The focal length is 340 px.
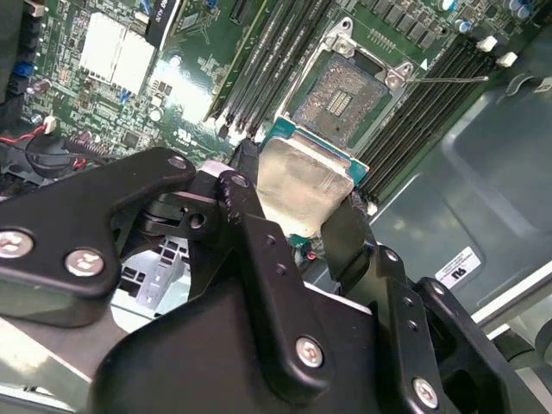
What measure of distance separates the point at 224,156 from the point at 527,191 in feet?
0.71

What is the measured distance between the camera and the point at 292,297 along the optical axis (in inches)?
2.83

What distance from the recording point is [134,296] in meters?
0.29

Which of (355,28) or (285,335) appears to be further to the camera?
(355,28)

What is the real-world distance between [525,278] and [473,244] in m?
0.05

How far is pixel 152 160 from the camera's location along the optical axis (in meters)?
0.10

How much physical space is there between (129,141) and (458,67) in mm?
263

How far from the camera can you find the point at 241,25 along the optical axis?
0.777 ft

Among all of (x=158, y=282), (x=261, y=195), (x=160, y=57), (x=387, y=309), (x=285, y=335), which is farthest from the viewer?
(x=158, y=282)

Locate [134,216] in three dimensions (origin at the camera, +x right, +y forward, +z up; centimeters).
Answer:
(-3.6, 8.8, -0.3)

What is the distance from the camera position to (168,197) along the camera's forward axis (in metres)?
0.10

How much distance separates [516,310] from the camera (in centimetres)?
17.6

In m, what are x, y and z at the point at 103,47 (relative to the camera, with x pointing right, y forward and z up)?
(-0.119, 0.237, 0.110)

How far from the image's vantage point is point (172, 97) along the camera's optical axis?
0.27 metres

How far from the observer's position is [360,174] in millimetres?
145

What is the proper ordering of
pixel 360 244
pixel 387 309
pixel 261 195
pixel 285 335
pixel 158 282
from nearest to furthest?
pixel 285 335 → pixel 387 309 → pixel 360 244 → pixel 261 195 → pixel 158 282

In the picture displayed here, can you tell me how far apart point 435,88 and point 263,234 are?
0.23m

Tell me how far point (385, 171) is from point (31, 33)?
0.29 meters

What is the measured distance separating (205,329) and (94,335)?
0.75 inches

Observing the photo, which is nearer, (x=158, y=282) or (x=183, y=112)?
(x=183, y=112)

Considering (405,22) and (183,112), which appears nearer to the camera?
(405,22)

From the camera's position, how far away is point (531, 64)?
0.765ft

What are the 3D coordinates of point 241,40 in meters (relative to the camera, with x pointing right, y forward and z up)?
(-0.024, 0.242, 0.118)
